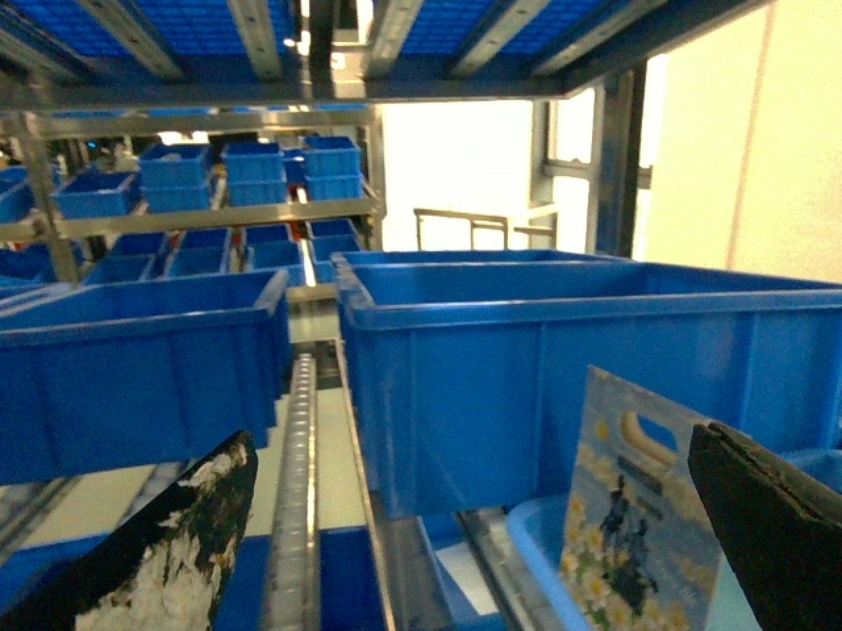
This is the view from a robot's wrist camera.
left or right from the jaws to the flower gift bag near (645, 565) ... right
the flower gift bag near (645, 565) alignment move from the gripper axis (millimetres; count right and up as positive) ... [104, -181]
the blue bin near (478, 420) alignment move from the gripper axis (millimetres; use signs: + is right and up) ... [27, -201]
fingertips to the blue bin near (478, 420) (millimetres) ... 315
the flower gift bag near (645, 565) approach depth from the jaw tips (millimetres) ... 98
